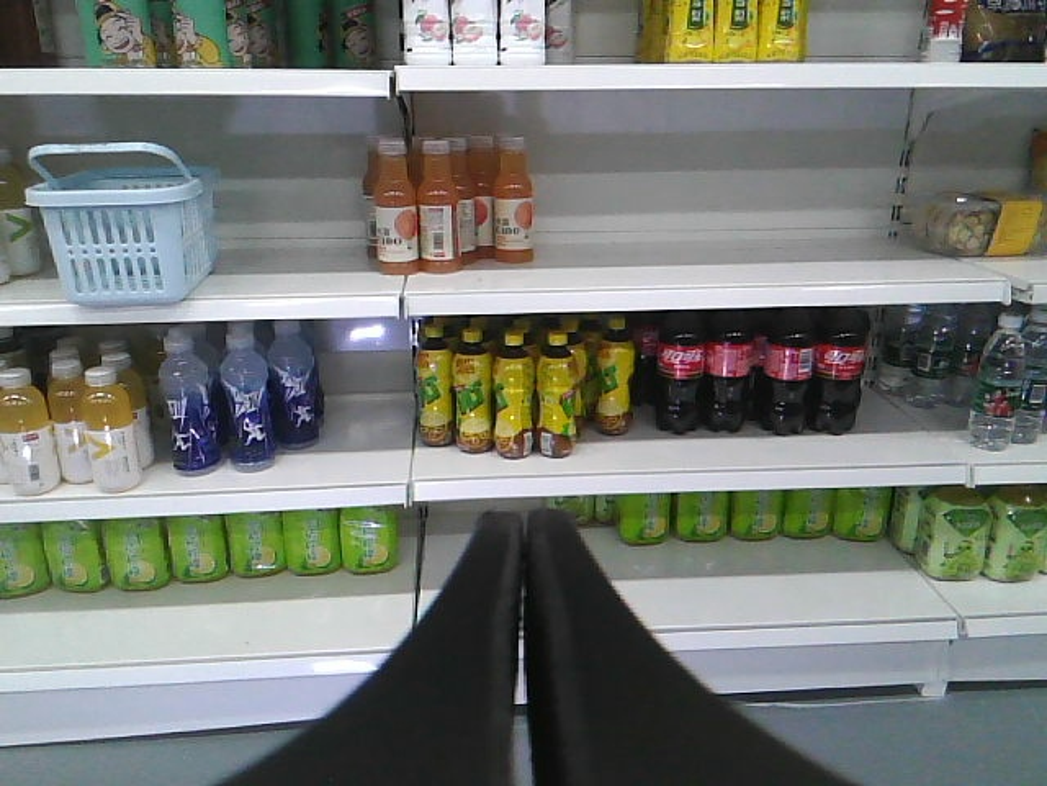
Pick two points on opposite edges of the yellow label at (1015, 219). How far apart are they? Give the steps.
True size ≈ 9.5 cm
Edges: (1015, 197), (1015, 254)
Size in the image = 254 - 197 = 57 px
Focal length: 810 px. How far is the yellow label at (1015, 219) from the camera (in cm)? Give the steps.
Depth = focal length * true size / size in the image = 810 * 9.5 / 57 = 135.0 cm
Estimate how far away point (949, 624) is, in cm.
133.5
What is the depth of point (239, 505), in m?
1.224
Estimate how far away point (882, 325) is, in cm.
156.3
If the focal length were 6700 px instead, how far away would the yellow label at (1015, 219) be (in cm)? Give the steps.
Depth = focal length * true size / size in the image = 6700 * 9.5 / 57 = 1116.7 cm
